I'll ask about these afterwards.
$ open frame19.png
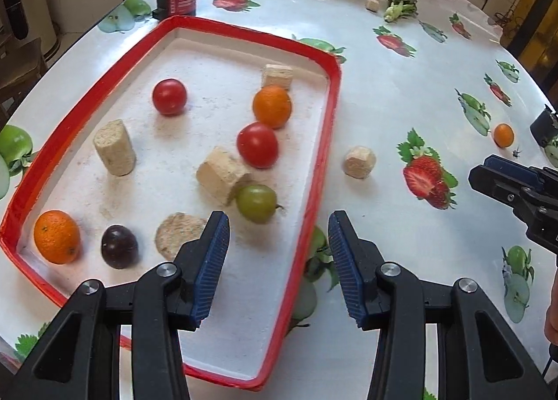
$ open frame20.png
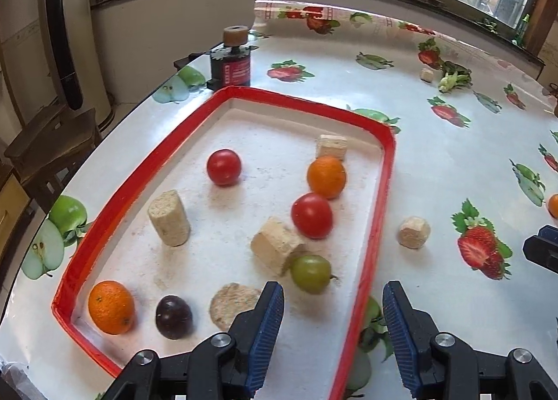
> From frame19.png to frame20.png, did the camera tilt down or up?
up
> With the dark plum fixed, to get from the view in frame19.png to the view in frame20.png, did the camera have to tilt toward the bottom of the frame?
no
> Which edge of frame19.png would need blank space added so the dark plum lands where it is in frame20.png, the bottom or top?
top
